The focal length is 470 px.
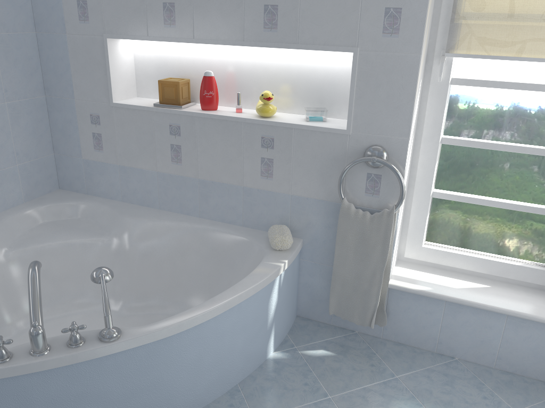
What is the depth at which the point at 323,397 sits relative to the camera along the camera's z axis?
1945mm

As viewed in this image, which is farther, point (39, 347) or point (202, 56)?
point (202, 56)

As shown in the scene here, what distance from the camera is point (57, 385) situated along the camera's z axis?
152 cm

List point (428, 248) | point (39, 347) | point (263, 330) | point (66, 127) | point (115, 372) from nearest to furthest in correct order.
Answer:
1. point (39, 347)
2. point (115, 372)
3. point (263, 330)
4. point (428, 248)
5. point (66, 127)

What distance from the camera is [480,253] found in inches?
86.1

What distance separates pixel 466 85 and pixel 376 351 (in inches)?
49.5

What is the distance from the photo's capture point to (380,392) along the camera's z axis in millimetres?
1980

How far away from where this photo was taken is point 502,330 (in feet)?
6.75

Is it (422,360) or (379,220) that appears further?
(422,360)

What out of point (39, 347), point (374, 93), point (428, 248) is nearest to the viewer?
point (39, 347)

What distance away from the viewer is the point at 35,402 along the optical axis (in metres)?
1.51

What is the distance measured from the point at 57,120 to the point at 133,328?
5.09 feet

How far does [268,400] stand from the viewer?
1920mm

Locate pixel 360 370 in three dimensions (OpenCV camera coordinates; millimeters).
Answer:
(392, 740, 2101)

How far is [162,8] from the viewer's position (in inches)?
85.4

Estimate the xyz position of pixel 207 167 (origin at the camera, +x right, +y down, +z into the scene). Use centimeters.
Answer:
(-32, -19, 237)

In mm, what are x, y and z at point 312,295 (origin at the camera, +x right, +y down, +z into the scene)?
(203, 464, 2385)

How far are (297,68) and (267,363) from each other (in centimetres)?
137

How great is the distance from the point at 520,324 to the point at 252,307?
1.15 m

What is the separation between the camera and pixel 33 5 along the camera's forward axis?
8.03 feet

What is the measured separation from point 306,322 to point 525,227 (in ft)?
3.65

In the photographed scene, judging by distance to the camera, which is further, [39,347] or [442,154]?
[442,154]

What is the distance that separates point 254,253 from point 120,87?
3.72ft
